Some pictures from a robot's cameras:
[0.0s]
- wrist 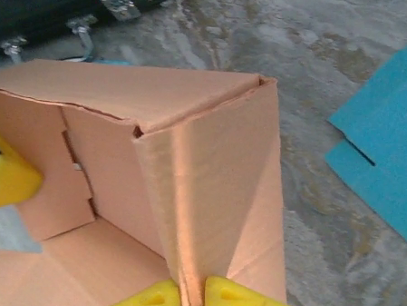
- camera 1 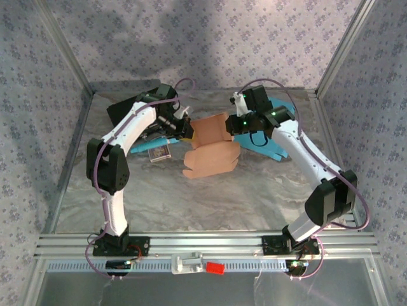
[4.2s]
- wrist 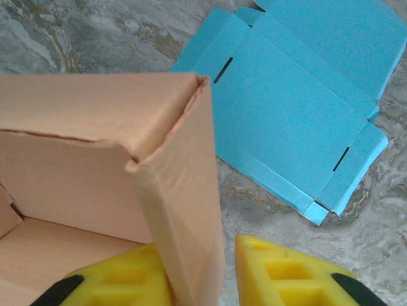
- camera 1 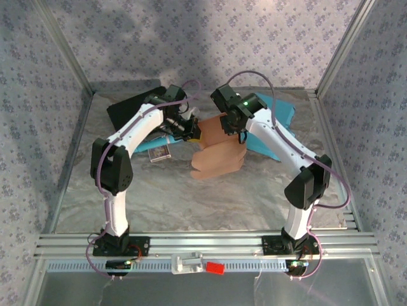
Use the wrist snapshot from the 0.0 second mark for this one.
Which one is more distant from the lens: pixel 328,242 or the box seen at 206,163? pixel 328,242
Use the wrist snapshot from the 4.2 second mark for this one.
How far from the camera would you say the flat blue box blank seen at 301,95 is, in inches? ~12.6 inches
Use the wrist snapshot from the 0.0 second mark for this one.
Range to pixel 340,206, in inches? ~11.6 inches
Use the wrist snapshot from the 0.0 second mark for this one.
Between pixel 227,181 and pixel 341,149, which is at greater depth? pixel 341,149
